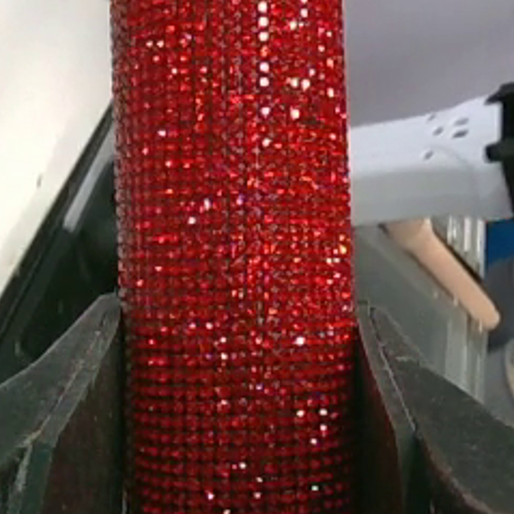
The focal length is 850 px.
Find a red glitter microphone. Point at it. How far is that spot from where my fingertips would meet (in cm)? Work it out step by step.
Where the fingertips would meet: at (251, 323), depth ~ 14.9 cm
Red glitter microphone: at (231, 115), depth ~ 12.3 cm
Forward = object depth - fingertip depth = 12.3 - 14.9 = -2.6 cm
Right of the fingertips ~ -0.2 cm
Down from the fingertips ~ -3.3 cm
Distance = sqrt(forward**2 + right**2 + down**2) = sqrt((-2.6)**2 + (-0.2)**2 + (-3.3)**2) = 4.2 cm
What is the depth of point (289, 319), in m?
0.122
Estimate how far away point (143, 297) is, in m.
0.126
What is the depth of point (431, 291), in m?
1.033
